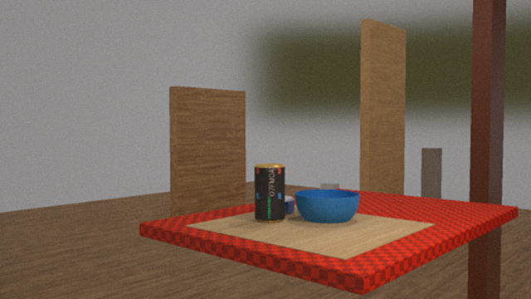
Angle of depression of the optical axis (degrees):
3
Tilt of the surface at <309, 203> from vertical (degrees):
5
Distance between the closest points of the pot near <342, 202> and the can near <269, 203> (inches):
0.9
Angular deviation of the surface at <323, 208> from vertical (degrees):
12
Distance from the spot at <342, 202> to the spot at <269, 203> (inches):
6.0
